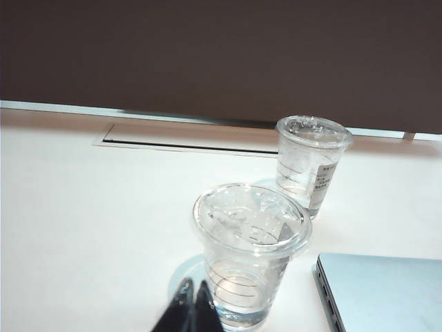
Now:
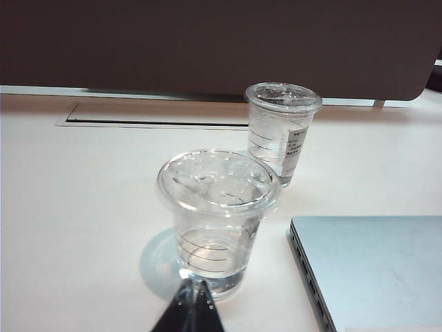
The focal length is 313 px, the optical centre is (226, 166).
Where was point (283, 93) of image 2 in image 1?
[314, 128]
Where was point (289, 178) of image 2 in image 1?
[315, 210]
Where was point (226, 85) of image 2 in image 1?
[256, 112]
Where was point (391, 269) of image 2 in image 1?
[420, 316]
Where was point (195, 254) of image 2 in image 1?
[222, 287]
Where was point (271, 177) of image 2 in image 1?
[302, 217]
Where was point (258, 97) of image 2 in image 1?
[289, 131]
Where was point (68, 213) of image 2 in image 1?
[101, 233]
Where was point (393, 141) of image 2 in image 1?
[424, 177]
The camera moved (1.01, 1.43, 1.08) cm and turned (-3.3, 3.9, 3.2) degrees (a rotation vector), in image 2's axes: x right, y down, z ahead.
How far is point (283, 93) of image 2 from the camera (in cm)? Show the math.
Same point in image 1: (314, 128)
Lens distortion: small
Corrected for the turn = (314, 128) rotated by (3.3, -3.9, -3.2) degrees = (289, 106)
Parallax in y = 106 - 93 = 13 px
Pixels from centre = 106 - 166 = -60 px
Depth = (focal length · move down - pixels from centre · move ahead) / parallax = (313 · 1.43 - (-60) · 1.08) / 13 = (447.59 - (-64.8)) / 13 = 512.39 / 13 = 39.4 cm
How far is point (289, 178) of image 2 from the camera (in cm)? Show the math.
Same point in image 1: (315, 210)
Lens distortion: small
Corrected for the turn = (315, 210) rotated by (3.3, -3.9, -3.2) degrees = (294, 187)
Parallax in y = 187 - 178 = 9 px, too small to triangulate
Depth ≈ 43.5 cm
